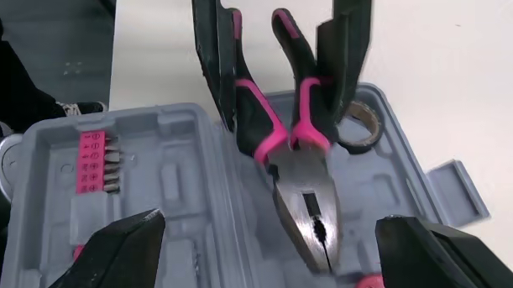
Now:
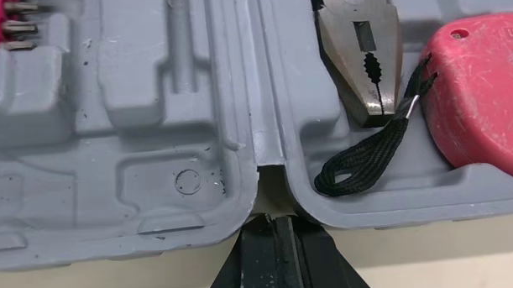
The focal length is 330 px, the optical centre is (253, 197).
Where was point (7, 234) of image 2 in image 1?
out of view
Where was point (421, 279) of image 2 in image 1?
out of view
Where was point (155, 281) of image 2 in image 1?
out of view
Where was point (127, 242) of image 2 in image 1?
out of view
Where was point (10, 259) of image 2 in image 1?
out of view
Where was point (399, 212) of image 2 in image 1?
out of view
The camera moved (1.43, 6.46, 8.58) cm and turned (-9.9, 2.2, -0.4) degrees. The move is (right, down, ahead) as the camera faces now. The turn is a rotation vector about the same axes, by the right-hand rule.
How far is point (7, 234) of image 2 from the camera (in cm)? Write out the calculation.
In image 1: out of view, so can't triangulate
Depth by eye ≈ 8.1 cm
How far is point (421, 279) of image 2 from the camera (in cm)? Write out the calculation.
In image 1: out of view, so can't triangulate
Depth by eye ≈ 12.3 cm
